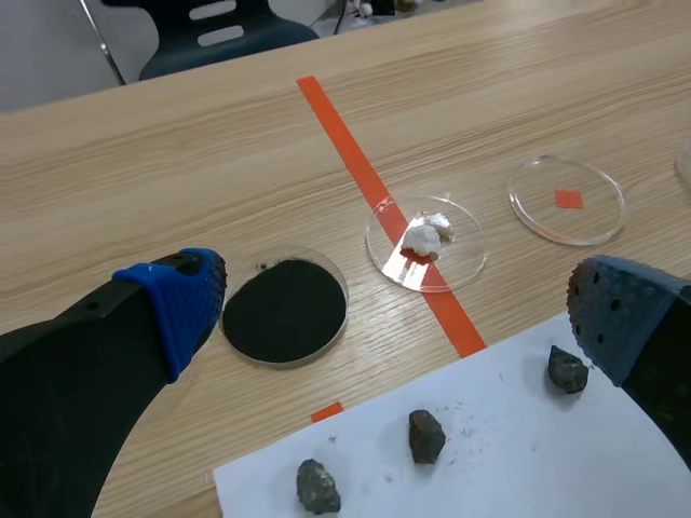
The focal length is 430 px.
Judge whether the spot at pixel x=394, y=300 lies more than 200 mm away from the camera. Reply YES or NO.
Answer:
YES.
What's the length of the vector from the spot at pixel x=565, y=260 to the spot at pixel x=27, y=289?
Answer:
385 mm.
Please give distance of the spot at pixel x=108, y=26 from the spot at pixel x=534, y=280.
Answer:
1299 mm.
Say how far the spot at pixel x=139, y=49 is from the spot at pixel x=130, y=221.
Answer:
1124 mm.
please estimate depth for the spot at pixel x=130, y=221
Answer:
328 mm.
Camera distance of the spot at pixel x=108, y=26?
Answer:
1118 mm.
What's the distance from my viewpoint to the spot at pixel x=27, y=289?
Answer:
295 mm.
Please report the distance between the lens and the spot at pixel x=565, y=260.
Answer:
310 mm.
